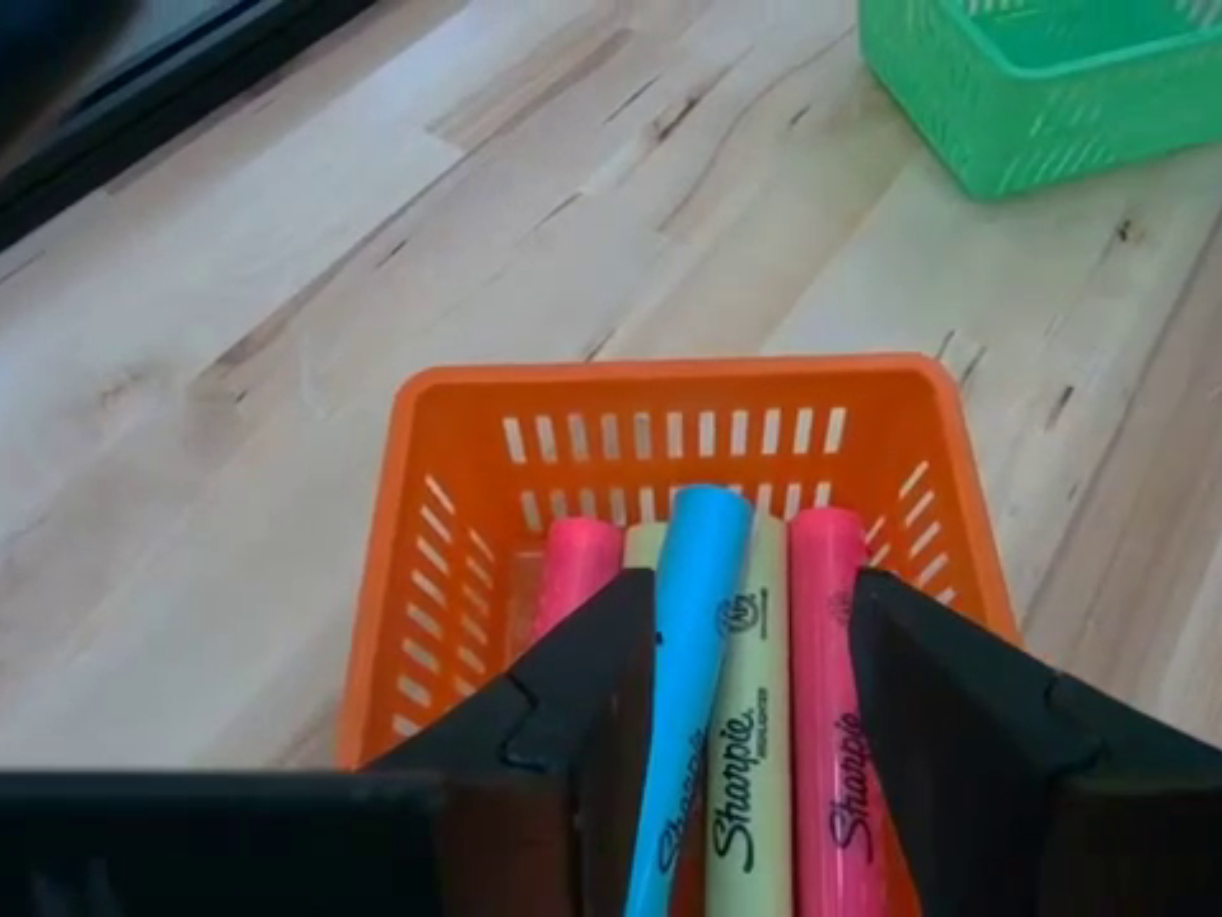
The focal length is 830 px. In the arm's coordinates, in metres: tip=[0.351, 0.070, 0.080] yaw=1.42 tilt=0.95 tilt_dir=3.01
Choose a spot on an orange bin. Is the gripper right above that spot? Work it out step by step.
Orange bin: at (528, 444)
Going straight down, the gripper lands at: (746, 752)
Error right in the picture ~ -0.046 m
Error up in the picture ~ 0.060 m
Picture right, in the arm's axes = (cos(yaw), sin(yaw)) = (cos(1.42), sin(1.42)) = (0.150, 0.989)
Picture up, in the arm's axes = (-sin(yaw), cos(yaw)) = (-0.989, 0.150)
Move = error right * picture right + error up * picture up = -0.046 * (0.150, 0.989) + 0.060 * (-0.989, 0.150) = (-0.066, -0.036) m
Goal = tip + move = (0.351, 0.070) + (-0.066, -0.036) = (0.285, 0.034) m
Distance to move = sqrt((-0.066)**2 + (-0.036)**2) = 0.075 m
Lined up (within 0.02 m)? 0.075 >= 0.02, so no
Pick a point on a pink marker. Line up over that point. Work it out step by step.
Pink marker: at (838, 790)
Going straight down, the gripper lands at: (746, 752)
Error right in the picture ~ 0.018 m
Error up in the picture ~ -0.007 m
Picture right, in the arm's axes = (cos(yaw), sin(yaw)) = (cos(1.42), sin(1.42)) = (0.150, 0.989)
Picture up, in the arm's axes = (-sin(yaw), cos(yaw)) = (-0.989, 0.150)
Move = error right * picture right + error up * picture up = 0.018 * (0.150, 0.989) + (-0.007) * (-0.989, 0.150) = (0.010, 0.017) m
Goal = tip + move = (0.351, 0.070) + (0.010, 0.017) = (0.361, 0.087) m
Distance to move = sqrt(0.010**2 + 0.017**2) = 0.01972 m
Already lined up (within 0.02 m)? 0.01972 < 0.02, so yes
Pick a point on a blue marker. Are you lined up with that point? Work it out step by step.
Blue marker: at (709, 533)
Going straight down, the gripper lands at: (746, 752)
Error right in the picture ~ -0.006 m
Error up in the picture ~ 0.041 m
Picture right, in the arm's axes = (cos(yaw), sin(yaw)) = (cos(1.42), sin(1.42)) = (0.150, 0.989)
Picture up, in the arm's axes = (-sin(yaw), cos(yaw)) = (-0.989, 0.150)
Move = error right * picture right + error up * picture up = -0.006 * (0.150, 0.989) + 0.041 * (-0.989, 0.150) = (-0.041, 0.000) m
Goal = tip + move = (0.351, 0.070) + (-0.041, 0.000) = (0.310, 0.070) m
Distance to move = sqrt((-0.041)**2 + 0.000**2) = 0.041 m
Lined up (within 0.02 m)? 0.041 >= 0.02, so no
